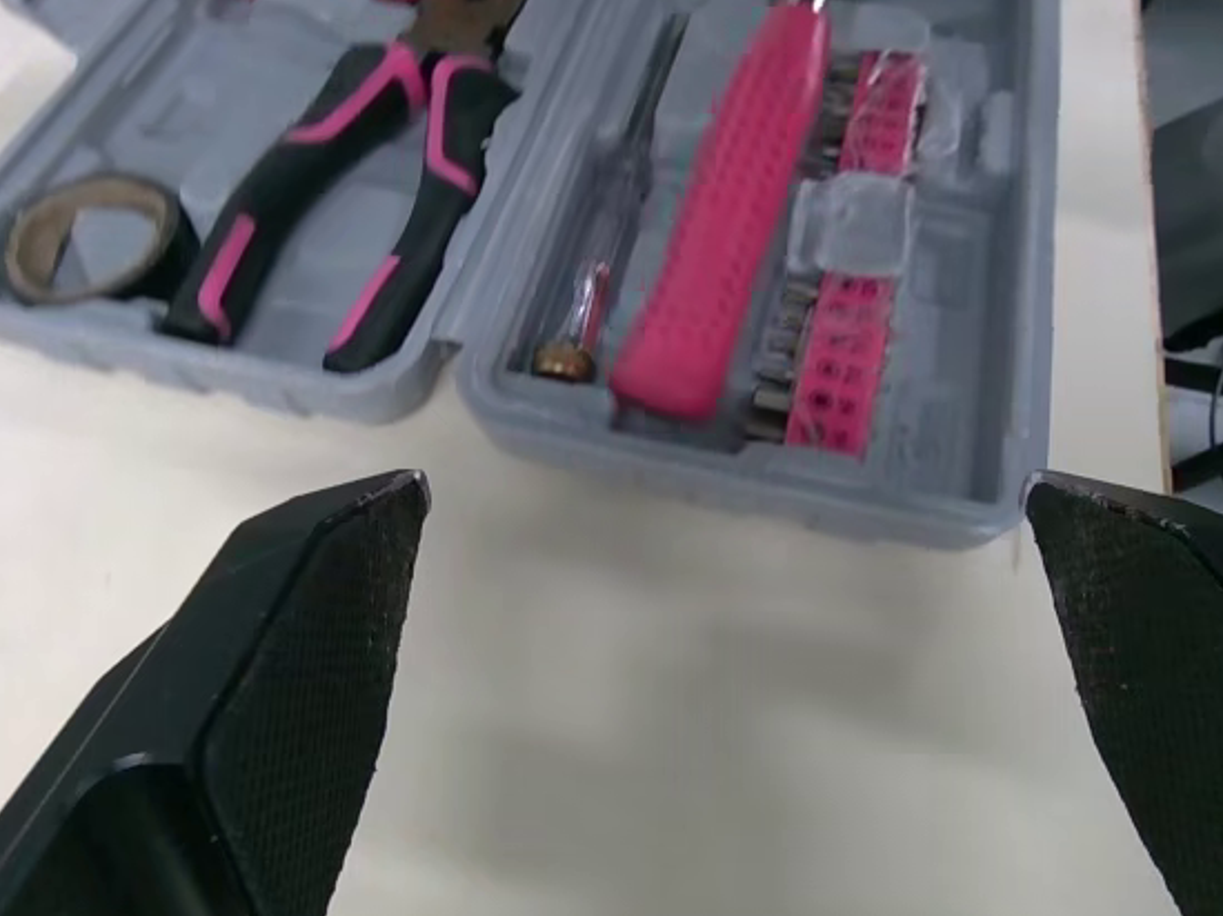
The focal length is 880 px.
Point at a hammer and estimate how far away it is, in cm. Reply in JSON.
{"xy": [734, 212], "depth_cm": 19.3}
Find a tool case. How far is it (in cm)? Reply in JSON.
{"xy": [1015, 165], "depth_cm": 21.6}
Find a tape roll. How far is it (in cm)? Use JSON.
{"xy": [85, 250], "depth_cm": 20.9}
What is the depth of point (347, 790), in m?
0.077
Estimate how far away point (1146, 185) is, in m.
0.235
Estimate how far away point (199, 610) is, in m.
0.066
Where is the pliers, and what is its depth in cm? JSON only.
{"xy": [456, 141], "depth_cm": 21.7}
